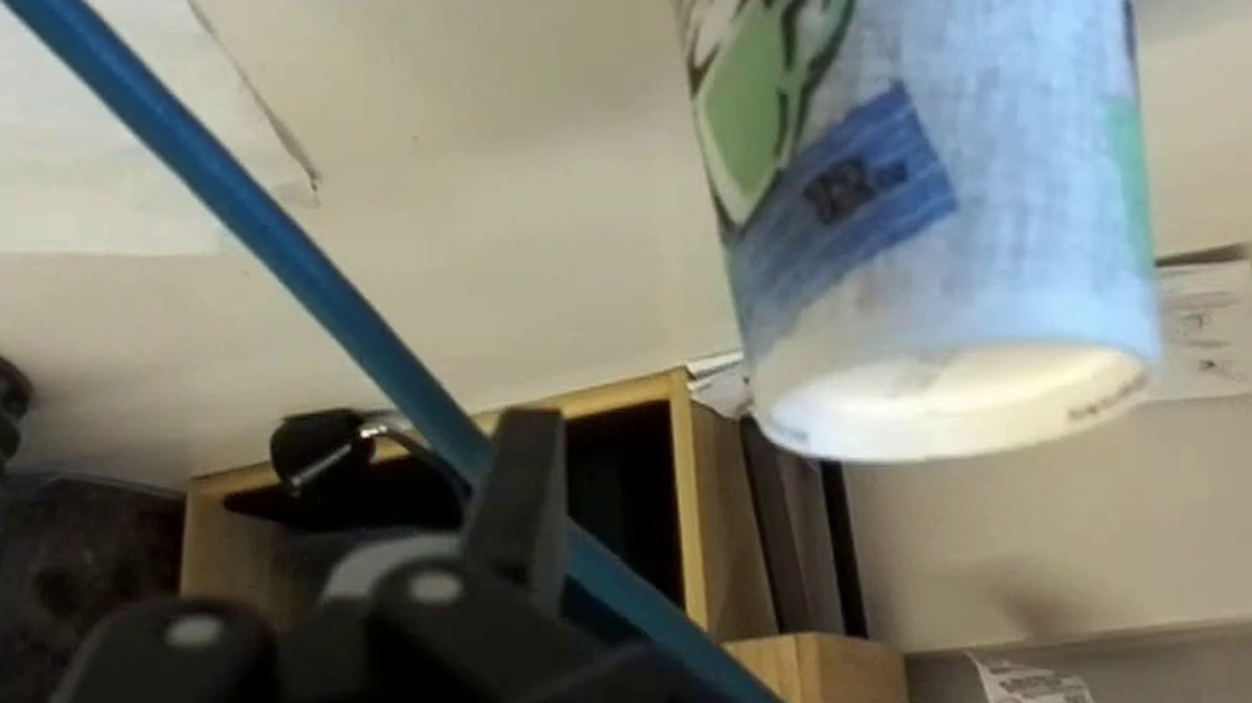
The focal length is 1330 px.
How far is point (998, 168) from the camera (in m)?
0.20
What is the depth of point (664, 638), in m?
0.29
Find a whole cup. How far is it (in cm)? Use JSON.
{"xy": [911, 57], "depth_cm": 20.2}
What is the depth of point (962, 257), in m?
0.20
